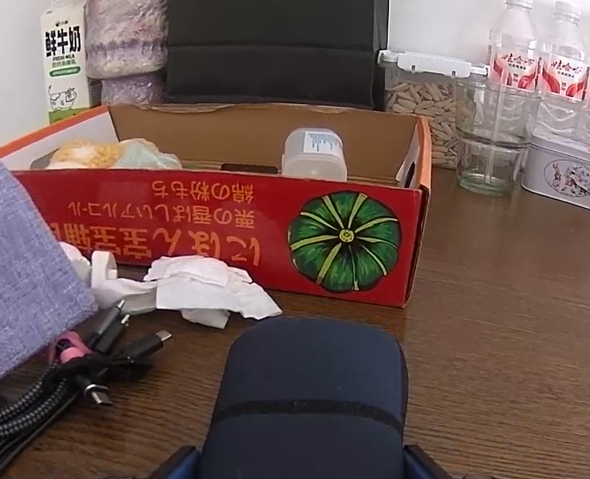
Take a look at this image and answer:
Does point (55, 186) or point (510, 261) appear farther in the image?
point (510, 261)

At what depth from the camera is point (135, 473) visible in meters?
0.166

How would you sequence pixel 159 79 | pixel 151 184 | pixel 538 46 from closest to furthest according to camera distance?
pixel 151 184, pixel 538 46, pixel 159 79

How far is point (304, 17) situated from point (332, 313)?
38.7cm

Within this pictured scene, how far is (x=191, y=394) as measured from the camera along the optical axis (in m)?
0.207

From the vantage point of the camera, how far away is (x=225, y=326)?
0.253 meters

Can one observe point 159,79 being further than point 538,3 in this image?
Yes

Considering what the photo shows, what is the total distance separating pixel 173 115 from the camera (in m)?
0.494

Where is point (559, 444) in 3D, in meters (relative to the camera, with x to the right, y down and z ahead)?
(0.116, 0.084, 0.179)

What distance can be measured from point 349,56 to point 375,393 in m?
0.458

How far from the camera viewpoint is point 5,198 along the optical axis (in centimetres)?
19.8

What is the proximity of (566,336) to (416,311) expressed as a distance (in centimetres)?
9.2

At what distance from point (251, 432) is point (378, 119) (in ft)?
1.238

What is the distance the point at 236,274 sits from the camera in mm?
259

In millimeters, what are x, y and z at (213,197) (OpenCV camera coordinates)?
(-43, -24, 266)

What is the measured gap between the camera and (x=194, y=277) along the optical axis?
9.68 inches

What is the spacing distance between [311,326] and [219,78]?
48.3cm

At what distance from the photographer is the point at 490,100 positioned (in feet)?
1.577

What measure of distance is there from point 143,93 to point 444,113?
381 millimetres

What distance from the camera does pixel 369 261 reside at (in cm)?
26.3

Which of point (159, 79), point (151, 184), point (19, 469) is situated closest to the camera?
point (19, 469)

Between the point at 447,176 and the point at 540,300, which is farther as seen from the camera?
the point at 447,176

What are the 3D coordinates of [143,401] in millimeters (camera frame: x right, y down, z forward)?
(-67, 69, 200)
